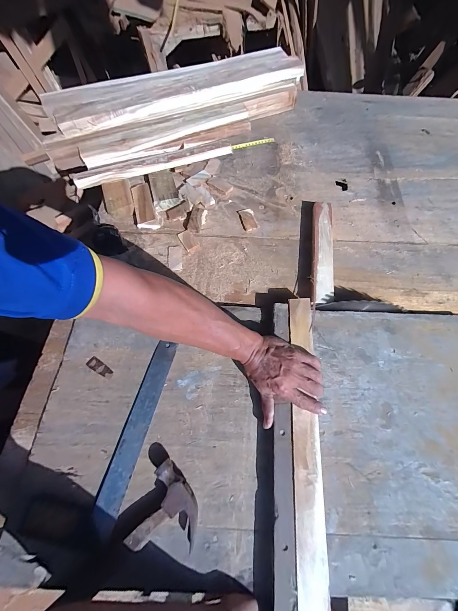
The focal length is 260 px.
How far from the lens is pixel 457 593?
36.4 cm

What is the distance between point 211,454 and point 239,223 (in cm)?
46.6

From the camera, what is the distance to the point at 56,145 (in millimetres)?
654

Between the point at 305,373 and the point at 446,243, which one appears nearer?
the point at 305,373

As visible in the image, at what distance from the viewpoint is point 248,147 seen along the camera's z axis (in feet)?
2.32

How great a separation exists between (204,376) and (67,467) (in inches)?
9.52

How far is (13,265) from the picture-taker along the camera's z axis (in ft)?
0.71

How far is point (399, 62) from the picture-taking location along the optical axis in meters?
1.63

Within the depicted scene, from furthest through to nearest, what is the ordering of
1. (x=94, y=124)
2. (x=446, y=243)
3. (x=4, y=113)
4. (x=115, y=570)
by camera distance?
(x=4, y=113)
(x=94, y=124)
(x=446, y=243)
(x=115, y=570)

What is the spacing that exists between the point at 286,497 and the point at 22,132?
2121 mm

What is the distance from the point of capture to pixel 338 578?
0.38 metres

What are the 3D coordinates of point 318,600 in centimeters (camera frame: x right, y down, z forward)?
(11.7, 36.7, 35.3)

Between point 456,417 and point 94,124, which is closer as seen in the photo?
point 456,417

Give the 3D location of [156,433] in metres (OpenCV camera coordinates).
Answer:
(-0.112, 0.202, 0.455)

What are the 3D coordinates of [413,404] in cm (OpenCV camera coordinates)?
(32.7, 17.1, 44.2)

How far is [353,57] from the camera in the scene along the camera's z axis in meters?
1.69

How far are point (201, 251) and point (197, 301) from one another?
26.1 cm

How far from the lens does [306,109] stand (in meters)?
0.78

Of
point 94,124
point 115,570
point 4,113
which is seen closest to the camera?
point 115,570

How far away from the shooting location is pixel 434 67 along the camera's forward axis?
1.58m

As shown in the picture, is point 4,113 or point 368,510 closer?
point 368,510

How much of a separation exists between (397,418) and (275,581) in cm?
29.1

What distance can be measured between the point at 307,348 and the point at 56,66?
2213mm
